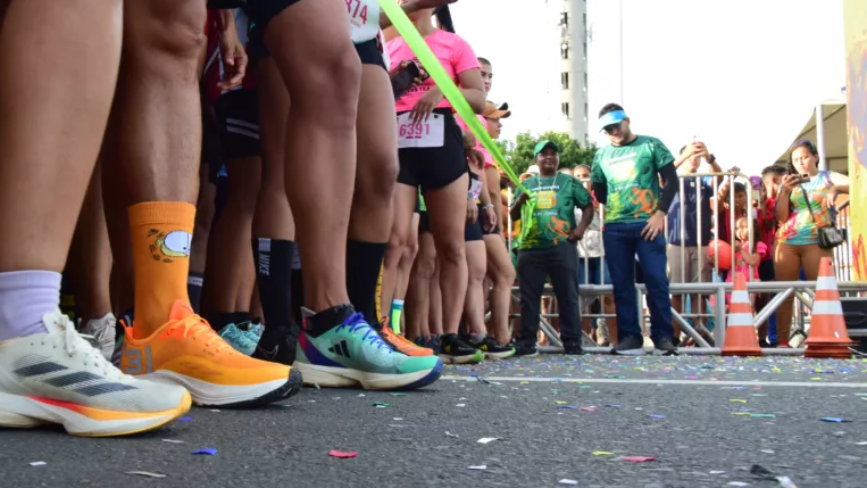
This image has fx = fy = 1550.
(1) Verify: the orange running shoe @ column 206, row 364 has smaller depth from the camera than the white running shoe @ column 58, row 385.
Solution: no
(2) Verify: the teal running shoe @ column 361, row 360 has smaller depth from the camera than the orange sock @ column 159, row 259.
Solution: no
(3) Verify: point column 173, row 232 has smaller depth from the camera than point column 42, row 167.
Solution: no
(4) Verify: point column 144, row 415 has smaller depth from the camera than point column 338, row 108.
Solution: yes
